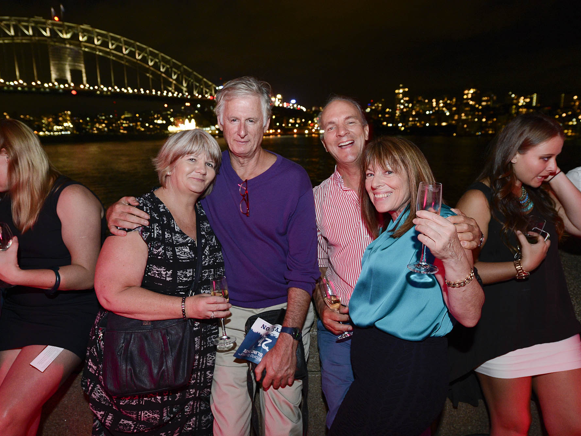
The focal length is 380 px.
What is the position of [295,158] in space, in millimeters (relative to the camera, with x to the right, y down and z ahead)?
(494, -6229, 39520)

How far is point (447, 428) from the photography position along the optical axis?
2.33 metres

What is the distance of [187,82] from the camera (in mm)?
69847

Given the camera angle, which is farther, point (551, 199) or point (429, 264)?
point (551, 199)

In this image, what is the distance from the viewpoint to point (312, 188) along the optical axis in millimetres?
2285

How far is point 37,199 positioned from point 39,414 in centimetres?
116

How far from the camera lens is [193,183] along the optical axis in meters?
1.95

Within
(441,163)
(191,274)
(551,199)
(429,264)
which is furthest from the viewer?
(441,163)

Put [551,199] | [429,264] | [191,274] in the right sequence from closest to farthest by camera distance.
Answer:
[429,264]
[191,274]
[551,199]

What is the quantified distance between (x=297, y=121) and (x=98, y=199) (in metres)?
51.8

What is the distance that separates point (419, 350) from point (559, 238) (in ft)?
4.12

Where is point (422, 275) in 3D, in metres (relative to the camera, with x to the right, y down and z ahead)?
(0.56, 0.24, 1.61)

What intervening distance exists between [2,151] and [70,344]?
1152 mm

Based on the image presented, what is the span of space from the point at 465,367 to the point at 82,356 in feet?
6.87

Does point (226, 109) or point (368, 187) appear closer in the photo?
point (368, 187)

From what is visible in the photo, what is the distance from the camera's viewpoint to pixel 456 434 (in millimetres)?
2333

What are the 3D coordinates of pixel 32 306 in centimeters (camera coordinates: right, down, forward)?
(-147, 50, 212)

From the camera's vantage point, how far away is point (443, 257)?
4.50ft

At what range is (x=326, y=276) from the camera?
2187mm

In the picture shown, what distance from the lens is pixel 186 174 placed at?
6.37ft

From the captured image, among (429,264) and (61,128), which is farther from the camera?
(61,128)

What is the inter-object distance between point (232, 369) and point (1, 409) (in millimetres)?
1098

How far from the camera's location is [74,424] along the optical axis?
224 cm
